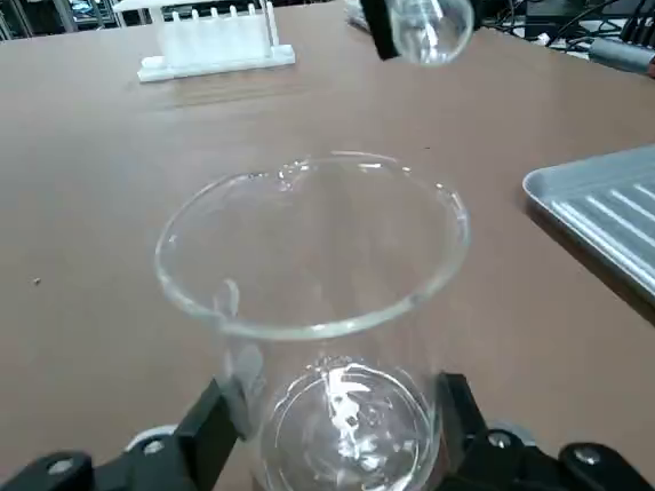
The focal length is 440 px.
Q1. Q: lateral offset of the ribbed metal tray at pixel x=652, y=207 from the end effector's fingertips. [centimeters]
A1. About 18.9 cm to the right.

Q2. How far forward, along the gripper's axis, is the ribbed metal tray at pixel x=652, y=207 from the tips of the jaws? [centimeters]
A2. Approximately 13.2 cm.

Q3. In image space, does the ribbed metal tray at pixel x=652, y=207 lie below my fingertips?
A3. No.

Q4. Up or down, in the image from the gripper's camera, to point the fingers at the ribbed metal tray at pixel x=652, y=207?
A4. The gripper should go up.

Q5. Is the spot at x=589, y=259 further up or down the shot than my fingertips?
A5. In the shot, the spot at x=589, y=259 appears further up.

